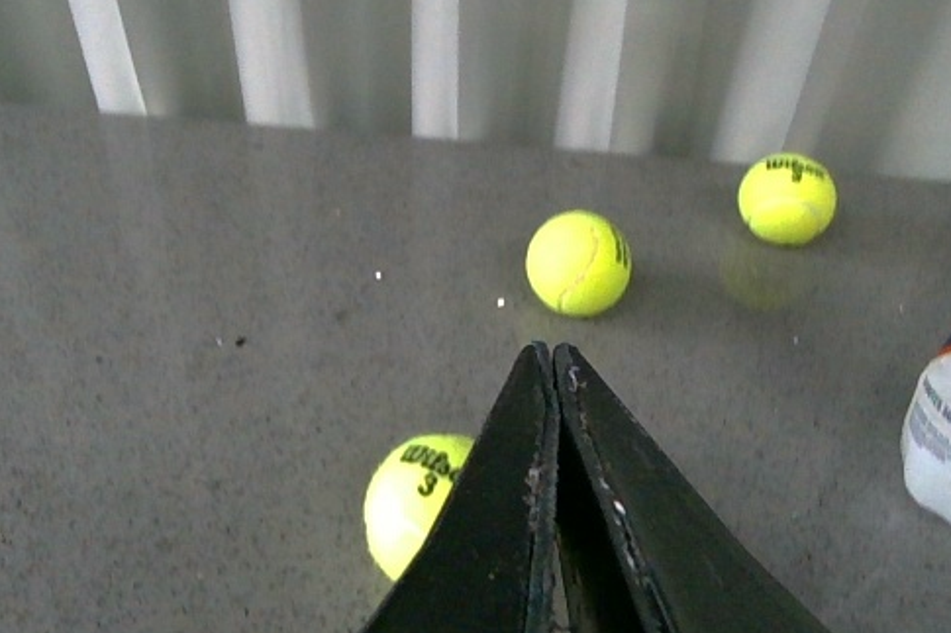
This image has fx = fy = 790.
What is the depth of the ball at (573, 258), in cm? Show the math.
Real span ≈ 6.7 cm
Edges: (541, 226), (616, 301)
Span in pixels = √((616 − 541)² + (301 − 226)²) = 106 px
Depth = focal length × real span / span in pixels = 790 × 6.7 / 106 = 49.9 cm
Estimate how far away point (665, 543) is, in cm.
6.6
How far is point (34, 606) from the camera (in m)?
0.34
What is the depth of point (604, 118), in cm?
68.5
